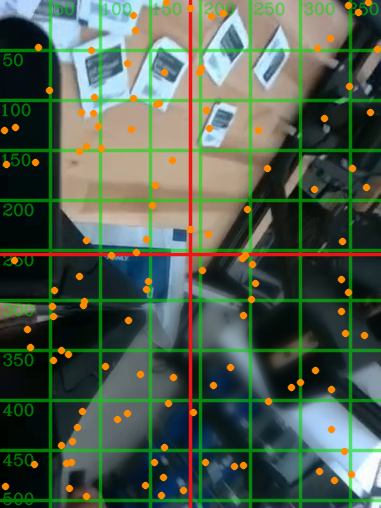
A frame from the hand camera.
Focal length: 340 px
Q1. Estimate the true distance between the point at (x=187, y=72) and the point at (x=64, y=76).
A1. 13.4 centimeters

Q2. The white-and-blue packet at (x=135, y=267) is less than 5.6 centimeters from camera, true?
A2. Nope

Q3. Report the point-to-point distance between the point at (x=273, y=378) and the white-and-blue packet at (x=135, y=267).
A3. 14.3 centimeters

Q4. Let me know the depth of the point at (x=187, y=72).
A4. 35.1 centimeters

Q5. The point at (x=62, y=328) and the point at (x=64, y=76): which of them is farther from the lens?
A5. The point at (x=64, y=76)

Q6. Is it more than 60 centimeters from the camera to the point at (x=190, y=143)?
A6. Nope

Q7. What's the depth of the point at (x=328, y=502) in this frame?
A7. 383.8 centimeters

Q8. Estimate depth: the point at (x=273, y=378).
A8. 21.2 centimeters

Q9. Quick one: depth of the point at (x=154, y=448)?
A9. 465.8 centimeters

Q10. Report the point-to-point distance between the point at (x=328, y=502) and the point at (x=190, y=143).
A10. 487.9 centimeters

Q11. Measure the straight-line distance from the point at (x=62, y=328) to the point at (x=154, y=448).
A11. 535.5 centimeters

